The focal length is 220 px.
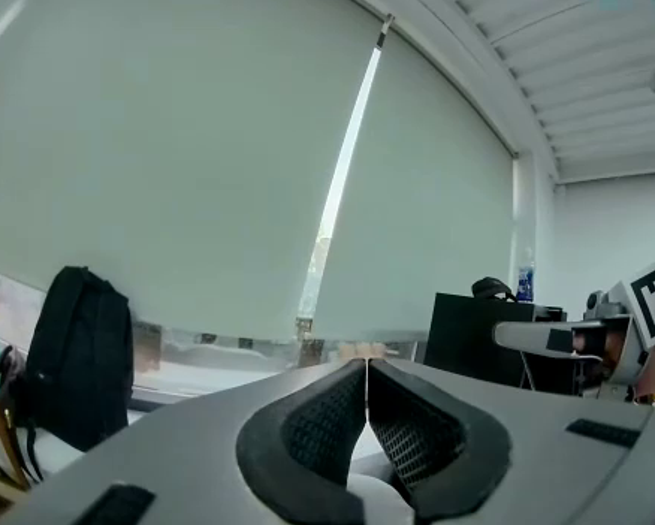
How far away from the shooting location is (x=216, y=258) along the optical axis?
710 millimetres

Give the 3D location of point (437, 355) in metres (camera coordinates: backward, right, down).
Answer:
(-0.716, 0.382, 0.340)

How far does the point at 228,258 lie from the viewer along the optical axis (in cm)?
72.7

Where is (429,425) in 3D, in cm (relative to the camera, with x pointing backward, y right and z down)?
(-6.0, 3.1, 5.4)

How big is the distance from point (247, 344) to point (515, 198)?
2540mm

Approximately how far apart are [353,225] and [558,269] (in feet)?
9.10

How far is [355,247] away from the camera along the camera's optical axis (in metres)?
0.90

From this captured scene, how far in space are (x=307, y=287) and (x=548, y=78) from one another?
251.8cm

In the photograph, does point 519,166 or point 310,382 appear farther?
point 519,166

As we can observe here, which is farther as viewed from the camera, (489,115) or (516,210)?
(516,210)

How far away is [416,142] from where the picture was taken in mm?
1048

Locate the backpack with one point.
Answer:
(71, 356)

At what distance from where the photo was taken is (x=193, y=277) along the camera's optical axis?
2.244ft

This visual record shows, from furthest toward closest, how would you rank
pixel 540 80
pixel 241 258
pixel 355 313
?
pixel 540 80
pixel 355 313
pixel 241 258

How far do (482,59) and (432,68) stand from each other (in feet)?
1.42

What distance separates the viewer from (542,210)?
1.61m

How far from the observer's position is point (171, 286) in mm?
654

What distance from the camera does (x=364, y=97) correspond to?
0.90m
